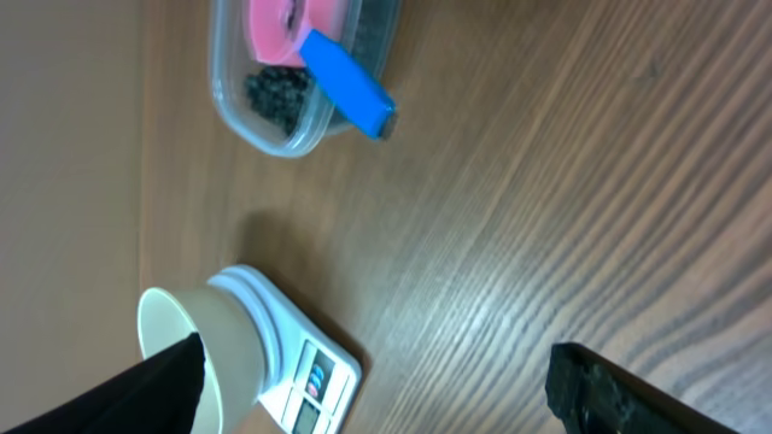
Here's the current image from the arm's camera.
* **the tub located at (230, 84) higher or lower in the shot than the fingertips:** Higher.
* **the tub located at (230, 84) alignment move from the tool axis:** Left: 11.7 cm, up: 3.9 cm.
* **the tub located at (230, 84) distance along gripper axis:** 23.8 cm.
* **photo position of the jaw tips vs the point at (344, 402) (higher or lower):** Higher.
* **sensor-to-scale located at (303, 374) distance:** 39.0 cm.
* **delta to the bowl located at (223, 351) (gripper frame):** Left: 14.2 cm, down: 18.2 cm, forward: 19.2 cm.
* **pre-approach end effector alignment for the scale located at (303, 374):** Left: 8.0 cm, down: 23.5 cm.
